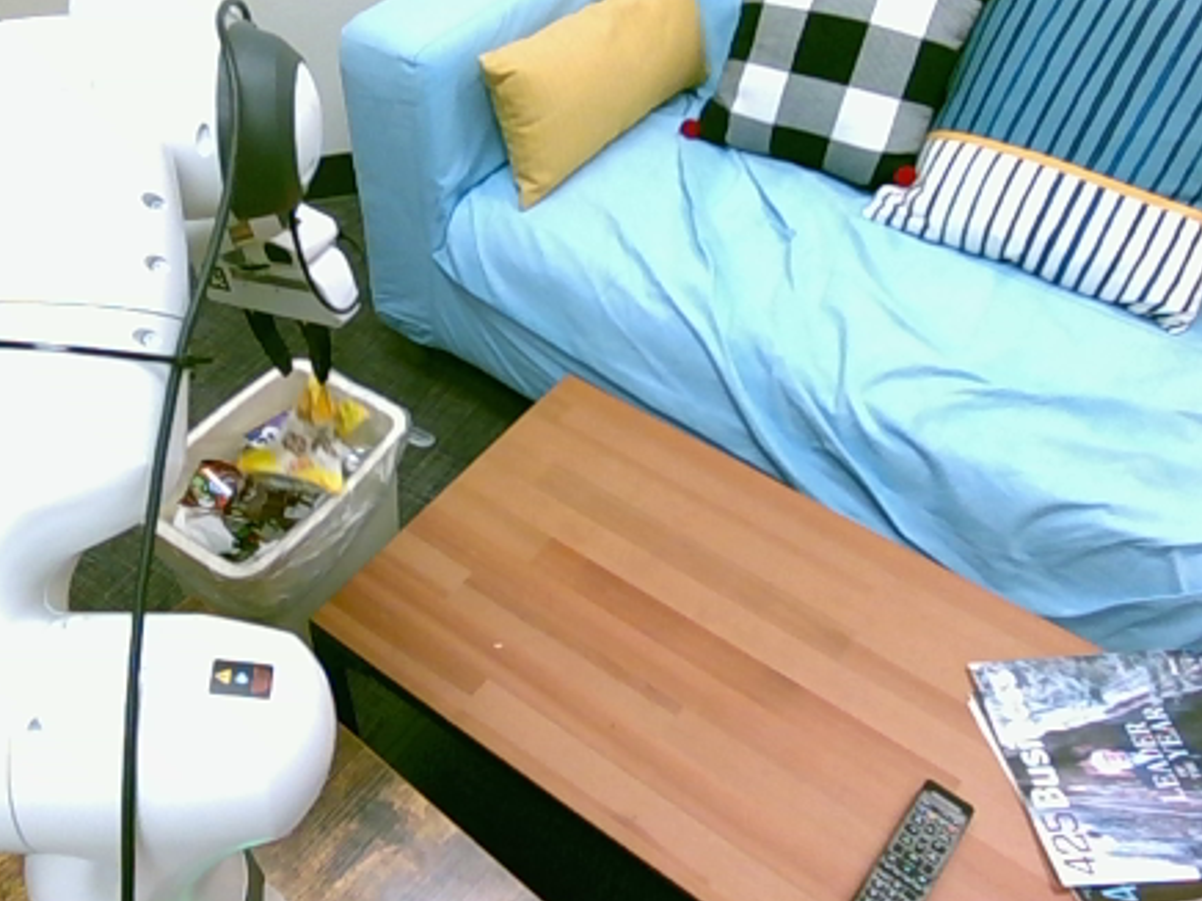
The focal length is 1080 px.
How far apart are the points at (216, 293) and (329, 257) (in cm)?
17.7
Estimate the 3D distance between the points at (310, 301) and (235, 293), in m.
0.11
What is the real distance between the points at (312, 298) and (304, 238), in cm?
6.8
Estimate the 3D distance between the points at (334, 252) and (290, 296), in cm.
7.2
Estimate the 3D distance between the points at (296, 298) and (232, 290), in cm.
9.4
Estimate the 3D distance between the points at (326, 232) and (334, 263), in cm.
3.1
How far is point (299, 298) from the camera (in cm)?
112.4
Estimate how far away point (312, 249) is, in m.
1.07
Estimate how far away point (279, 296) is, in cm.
113.9
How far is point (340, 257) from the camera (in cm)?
109.8
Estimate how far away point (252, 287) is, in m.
1.16
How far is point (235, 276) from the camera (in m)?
1.16
